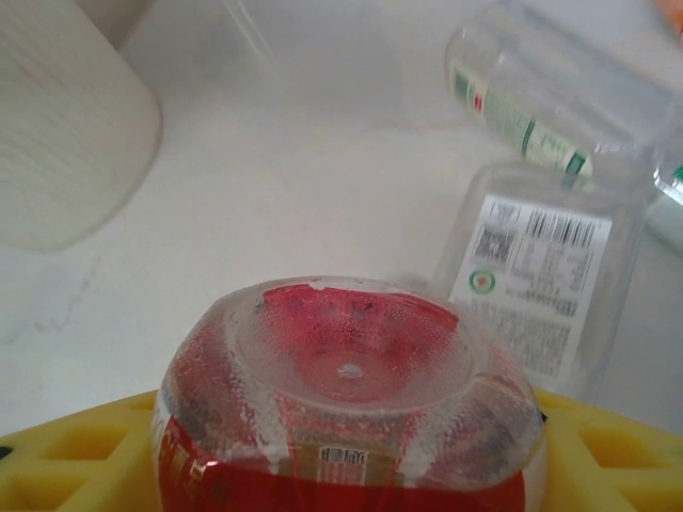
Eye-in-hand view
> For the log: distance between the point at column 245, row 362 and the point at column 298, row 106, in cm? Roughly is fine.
35 cm
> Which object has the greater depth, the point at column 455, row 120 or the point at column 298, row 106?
The point at column 298, row 106
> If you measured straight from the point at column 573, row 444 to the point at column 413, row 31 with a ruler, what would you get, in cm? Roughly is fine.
38 cm
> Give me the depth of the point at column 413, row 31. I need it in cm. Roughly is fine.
37 cm
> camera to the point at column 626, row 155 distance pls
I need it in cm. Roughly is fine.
21 cm
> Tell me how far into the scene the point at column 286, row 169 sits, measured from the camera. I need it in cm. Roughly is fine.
35 cm
